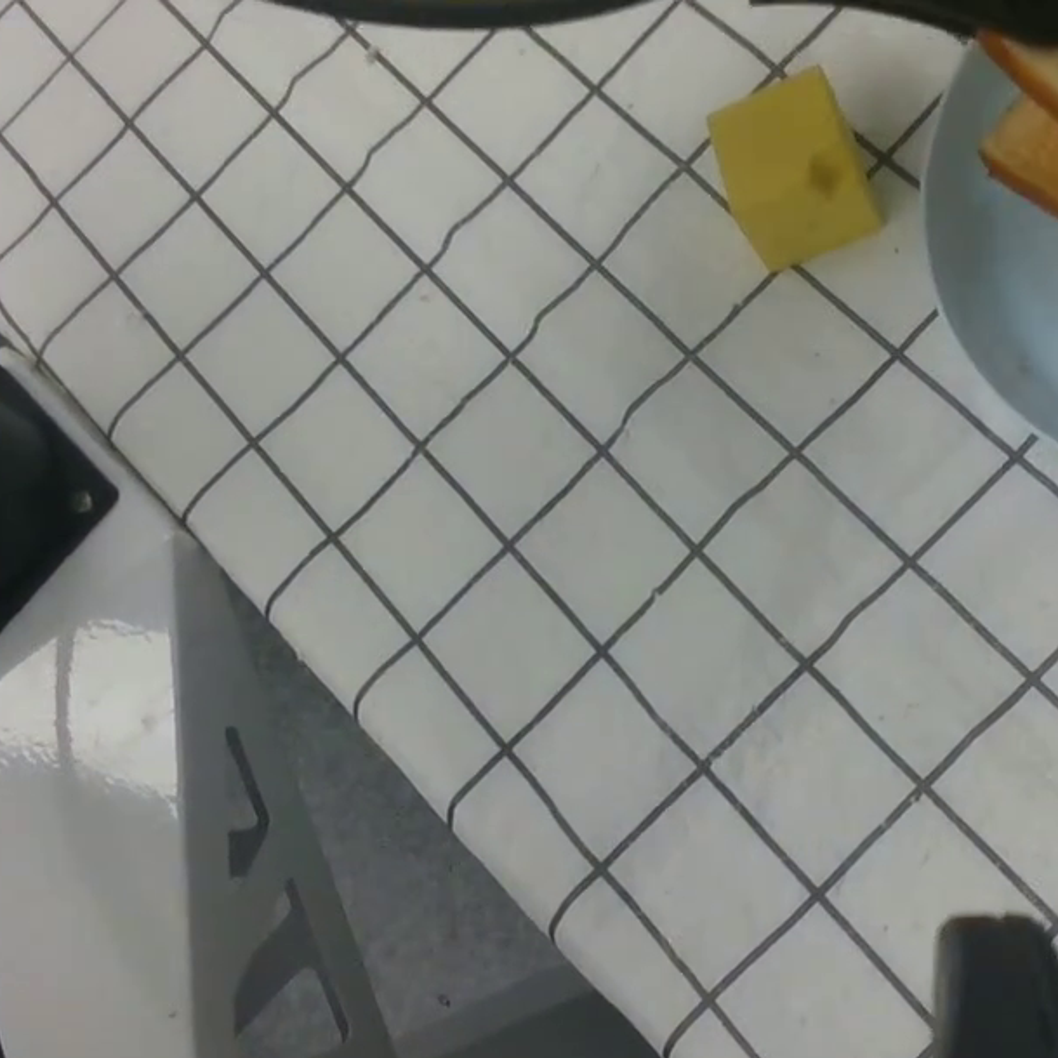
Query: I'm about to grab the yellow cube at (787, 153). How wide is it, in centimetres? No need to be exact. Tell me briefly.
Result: The yellow cube at (787, 153) has a width of 4 centimetres.
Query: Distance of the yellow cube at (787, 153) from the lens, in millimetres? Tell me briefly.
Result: The distance from the camera to the yellow cube at (787, 153) is 432 millimetres.
